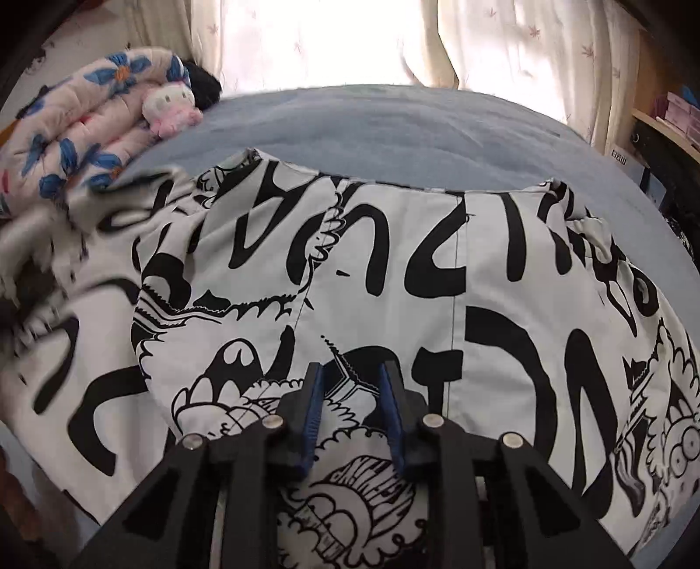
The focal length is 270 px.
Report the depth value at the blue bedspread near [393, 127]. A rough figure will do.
348 millimeters
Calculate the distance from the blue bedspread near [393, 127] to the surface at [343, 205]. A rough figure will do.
287 millimeters
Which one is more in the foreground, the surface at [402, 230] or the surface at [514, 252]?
the surface at [514, 252]
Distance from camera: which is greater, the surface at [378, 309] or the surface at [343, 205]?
the surface at [343, 205]
